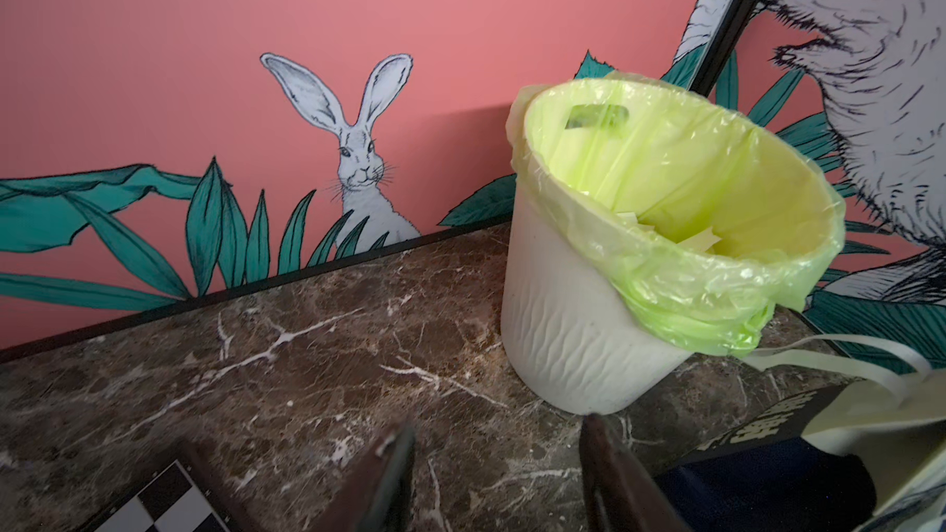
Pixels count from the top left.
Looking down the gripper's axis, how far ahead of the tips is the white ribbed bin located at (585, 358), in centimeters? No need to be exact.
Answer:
19 cm
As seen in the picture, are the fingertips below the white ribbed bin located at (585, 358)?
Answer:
Yes
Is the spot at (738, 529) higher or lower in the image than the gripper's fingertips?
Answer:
Lower
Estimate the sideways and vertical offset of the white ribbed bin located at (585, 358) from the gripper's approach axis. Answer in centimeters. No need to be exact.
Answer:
Right by 9 cm, down by 17 cm
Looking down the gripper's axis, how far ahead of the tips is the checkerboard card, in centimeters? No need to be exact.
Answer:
11 cm
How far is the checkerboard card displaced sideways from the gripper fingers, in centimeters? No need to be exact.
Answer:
Left by 29 cm
